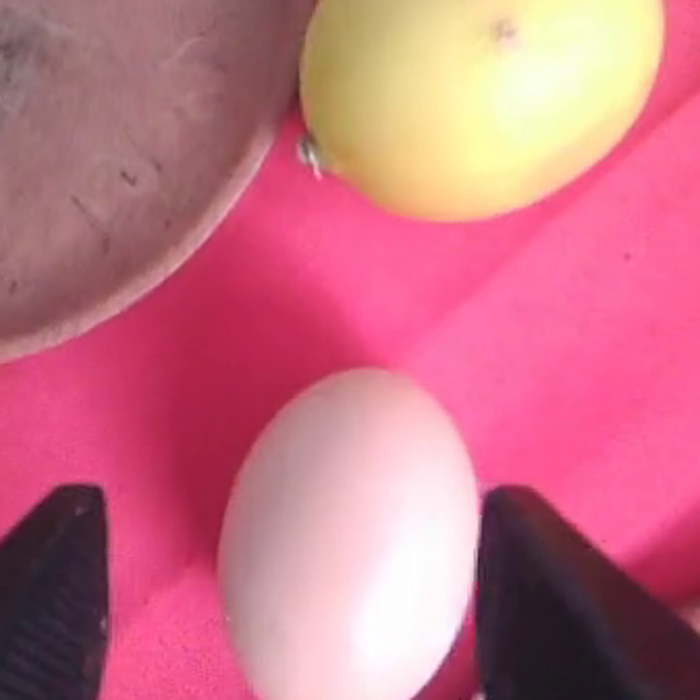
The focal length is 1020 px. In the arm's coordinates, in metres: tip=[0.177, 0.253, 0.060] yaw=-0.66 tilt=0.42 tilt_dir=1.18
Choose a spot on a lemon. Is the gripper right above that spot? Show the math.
Lemon: at (480, 44)
Spot straight below the gripper: (321, 508)
Gap right in the picture ≈ 0.022 m
Gap up in the picture ≈ 0.071 m
Picture right, in the arm's axes = (cos(yaw), sin(yaw)) = (cos(-0.66), sin(-0.66)) = (0.790, -0.613)
Picture up, in the arm's axes = (-sin(yaw), cos(yaw)) = (0.613, 0.790)
Move = gap right × picture right + gap up × picture up = 0.022 × (0.790, -0.613) + 0.071 × (0.613, 0.790) = (0.061, 0.043) m
Goal = tip + move = (0.177, 0.253) + (0.061, 0.043) = (0.238, 0.296) m
Length of the move = √(0.061² + 0.043²) = 0.075 m
Lined up (within 0.02 m)? 0.075 ≥ 0.02, so no
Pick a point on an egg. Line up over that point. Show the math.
Egg: at (347, 545)
Spot straight below the gripper: (321, 508)
Gap right in the picture ≈ 0.004 m
Gap up in the picture ≈ -0.005 m
Picture right, in the arm's axes = (cos(yaw), sin(yaw)) = (cos(-0.66), sin(-0.66)) = (0.790, -0.613)
Picture up, in the arm's axes = (-sin(yaw), cos(yaw)) = (0.613, 0.790)
Move = gap right × picture right + gap up × picture up = 0.004 × (0.790, -0.613) + (-0.005) × (0.613, 0.790) = (0.000, -0.006) m
Goal = tip + move = (0.177, 0.253) + (0.000, -0.006) = (0.177, 0.247) m
Length of the move = √(0.000² + (-0.006)²) = 0.006 m
Lined up to begin with (within 0.02 m)? 0.006 < 0.02, so yes
